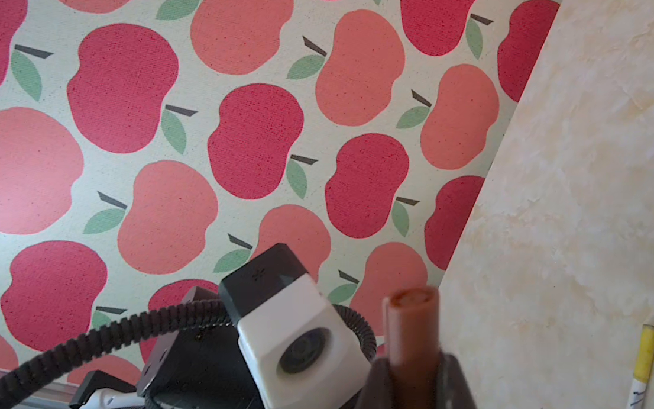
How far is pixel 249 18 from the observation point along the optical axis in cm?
64.1

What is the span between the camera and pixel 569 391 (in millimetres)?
365

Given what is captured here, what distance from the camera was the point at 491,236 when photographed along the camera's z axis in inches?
22.99

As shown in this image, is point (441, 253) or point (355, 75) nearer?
point (355, 75)

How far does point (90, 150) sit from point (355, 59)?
42.9cm

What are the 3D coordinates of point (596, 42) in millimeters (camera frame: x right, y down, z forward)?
(368, -205, 463)

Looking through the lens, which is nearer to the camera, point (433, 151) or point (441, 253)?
point (433, 151)

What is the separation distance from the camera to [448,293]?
0.661 m

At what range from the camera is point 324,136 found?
2.279 ft

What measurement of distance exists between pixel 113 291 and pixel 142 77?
332mm

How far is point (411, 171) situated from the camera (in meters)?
0.716

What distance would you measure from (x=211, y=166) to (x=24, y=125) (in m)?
0.256

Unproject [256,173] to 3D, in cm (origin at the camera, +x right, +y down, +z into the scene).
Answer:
(-11.1, -5.4, 71.0)

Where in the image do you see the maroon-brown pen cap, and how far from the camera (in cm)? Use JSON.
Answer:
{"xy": [411, 335], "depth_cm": 8.5}

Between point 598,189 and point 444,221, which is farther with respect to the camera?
point 444,221

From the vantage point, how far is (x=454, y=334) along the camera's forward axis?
608mm

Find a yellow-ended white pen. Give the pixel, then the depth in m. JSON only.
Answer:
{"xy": [635, 402], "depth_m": 0.292}

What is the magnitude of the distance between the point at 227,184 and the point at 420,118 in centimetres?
34.8

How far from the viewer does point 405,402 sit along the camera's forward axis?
0.089 meters
